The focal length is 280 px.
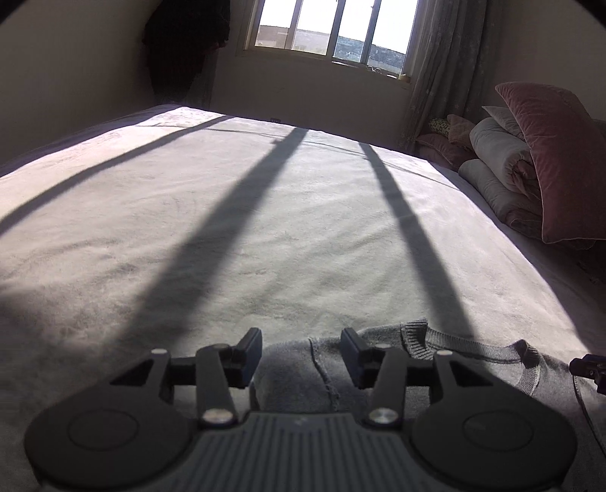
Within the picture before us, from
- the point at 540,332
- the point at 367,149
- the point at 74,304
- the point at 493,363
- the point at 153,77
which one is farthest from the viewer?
the point at 153,77

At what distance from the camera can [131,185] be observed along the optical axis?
40.1 centimetres

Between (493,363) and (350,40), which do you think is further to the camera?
(350,40)

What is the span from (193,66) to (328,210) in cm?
185.5

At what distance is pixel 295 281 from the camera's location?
0.286m

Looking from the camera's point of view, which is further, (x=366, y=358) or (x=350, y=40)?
(x=350, y=40)

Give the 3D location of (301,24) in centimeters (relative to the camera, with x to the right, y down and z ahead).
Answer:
(0.3, -194.5, 164.7)

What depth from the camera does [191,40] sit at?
52.99 inches

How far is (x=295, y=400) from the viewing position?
0.161 m

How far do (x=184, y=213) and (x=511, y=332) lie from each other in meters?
0.459

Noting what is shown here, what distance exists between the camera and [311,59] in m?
1.734

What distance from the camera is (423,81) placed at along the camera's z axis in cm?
158.2

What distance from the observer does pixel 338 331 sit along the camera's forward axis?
0.796 ft

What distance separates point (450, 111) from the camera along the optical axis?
5.549 ft

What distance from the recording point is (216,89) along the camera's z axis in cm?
188.5

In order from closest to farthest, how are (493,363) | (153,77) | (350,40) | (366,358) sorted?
(366,358) → (493,363) → (153,77) → (350,40)

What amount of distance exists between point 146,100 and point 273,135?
138.4 centimetres

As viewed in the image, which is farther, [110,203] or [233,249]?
[110,203]

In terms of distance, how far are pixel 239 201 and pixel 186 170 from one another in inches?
6.65

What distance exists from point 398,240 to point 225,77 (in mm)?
2171

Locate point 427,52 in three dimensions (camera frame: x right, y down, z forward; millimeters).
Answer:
(909, -1545, 1446)

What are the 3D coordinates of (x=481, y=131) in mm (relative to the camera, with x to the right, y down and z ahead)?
(753, -567, 906)

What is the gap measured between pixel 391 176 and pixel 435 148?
113.0 cm
